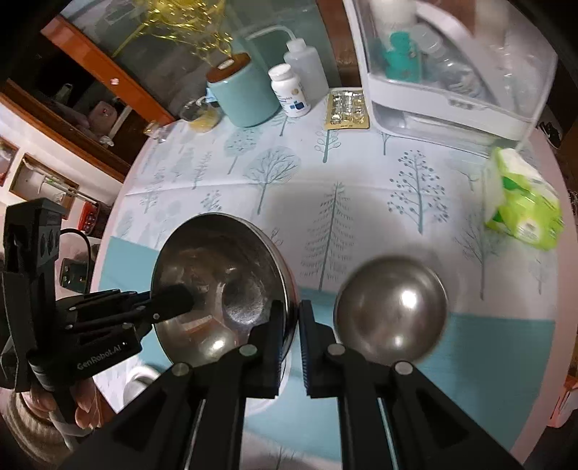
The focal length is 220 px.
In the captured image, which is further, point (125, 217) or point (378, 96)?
point (125, 217)

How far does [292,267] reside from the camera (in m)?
0.280

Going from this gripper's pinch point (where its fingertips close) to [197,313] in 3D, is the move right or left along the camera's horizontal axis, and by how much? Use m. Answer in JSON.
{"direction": "left", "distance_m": 0.077}

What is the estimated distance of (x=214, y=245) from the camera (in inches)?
6.25

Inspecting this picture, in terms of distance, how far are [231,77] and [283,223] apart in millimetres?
267

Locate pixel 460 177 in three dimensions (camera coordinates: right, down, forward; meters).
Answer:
(0.237, -0.100, 0.229)

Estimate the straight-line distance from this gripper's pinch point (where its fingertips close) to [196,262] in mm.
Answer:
87

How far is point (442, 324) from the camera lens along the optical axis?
0.155 meters

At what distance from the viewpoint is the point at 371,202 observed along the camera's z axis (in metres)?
0.267

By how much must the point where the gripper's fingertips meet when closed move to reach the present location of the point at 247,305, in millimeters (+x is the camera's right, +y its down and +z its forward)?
(-33, 6, 32)

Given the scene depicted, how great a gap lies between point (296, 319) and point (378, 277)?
4.24 inches

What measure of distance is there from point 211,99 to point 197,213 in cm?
28.9

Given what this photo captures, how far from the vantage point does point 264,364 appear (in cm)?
7.4

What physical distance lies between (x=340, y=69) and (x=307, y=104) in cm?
14.6

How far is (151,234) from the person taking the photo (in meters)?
0.404

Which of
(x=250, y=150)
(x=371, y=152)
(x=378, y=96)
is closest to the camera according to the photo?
(x=378, y=96)

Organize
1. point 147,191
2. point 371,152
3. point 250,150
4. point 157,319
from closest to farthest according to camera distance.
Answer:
point 157,319 < point 371,152 < point 250,150 < point 147,191

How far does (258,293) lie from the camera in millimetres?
159

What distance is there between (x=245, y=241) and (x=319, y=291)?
0.143 meters

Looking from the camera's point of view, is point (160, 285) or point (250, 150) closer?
point (160, 285)

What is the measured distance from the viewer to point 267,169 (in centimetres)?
33.9

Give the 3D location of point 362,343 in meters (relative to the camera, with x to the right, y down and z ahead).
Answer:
(0.069, 0.089, 0.187)

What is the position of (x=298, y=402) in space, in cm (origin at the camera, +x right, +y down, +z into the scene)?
(1.1, 19.1, 22.7)

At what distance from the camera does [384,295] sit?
0.200m

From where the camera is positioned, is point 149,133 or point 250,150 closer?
point 250,150

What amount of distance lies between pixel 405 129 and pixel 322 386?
13.31 inches

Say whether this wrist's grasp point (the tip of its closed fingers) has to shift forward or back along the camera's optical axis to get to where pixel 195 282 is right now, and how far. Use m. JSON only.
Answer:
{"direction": "forward", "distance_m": 0.038}
